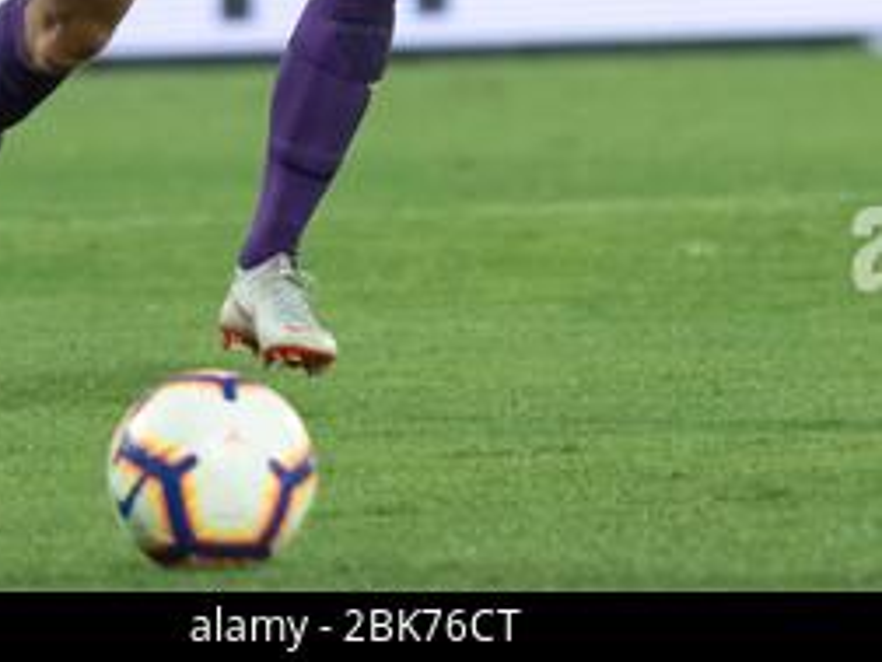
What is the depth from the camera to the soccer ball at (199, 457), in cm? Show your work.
Edge pixels: (105, 469), (317, 469)
Real size across the view ≈ 28.6 cm
Size in pixels = 317 - 105 = 212 px
Focal length ≈ 4060 px
Distance = focal length * real size / size in pixels = 4060 * 28.6 / 212 = 547.7 cm
